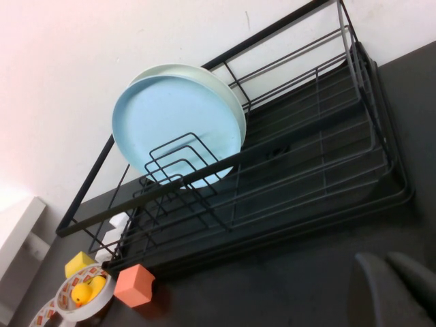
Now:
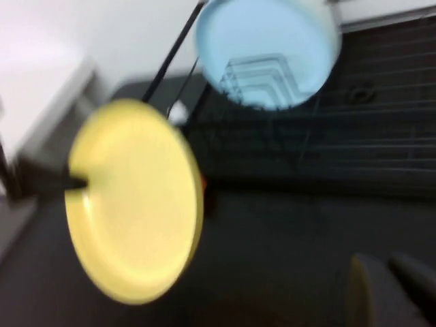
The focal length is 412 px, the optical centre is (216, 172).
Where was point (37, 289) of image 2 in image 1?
out of view
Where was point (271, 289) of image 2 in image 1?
out of view
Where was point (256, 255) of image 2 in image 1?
out of view
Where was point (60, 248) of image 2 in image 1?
out of view
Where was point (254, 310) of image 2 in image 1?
out of view
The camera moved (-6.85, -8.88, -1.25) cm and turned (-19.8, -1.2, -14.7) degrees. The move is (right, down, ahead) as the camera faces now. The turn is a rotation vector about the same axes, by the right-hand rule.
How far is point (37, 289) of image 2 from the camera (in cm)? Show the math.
In image 1: out of view, so can't triangulate
Estimated depth ~ 61.6 cm
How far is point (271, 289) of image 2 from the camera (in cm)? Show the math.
In image 1: out of view, so can't triangulate
Estimated depth ~ 47.1 cm
